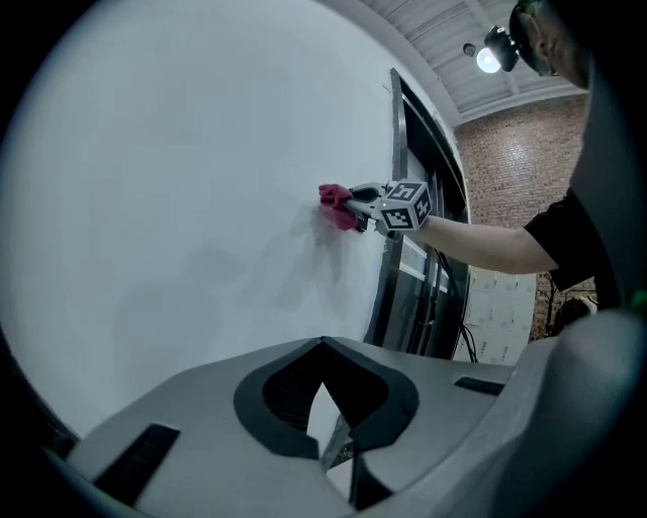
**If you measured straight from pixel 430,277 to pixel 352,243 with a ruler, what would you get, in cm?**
103cm

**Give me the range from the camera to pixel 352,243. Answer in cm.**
46cm

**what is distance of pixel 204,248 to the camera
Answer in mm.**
261mm

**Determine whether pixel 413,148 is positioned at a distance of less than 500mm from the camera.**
no

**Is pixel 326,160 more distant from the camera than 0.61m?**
no

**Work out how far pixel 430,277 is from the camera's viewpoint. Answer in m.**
1.09m

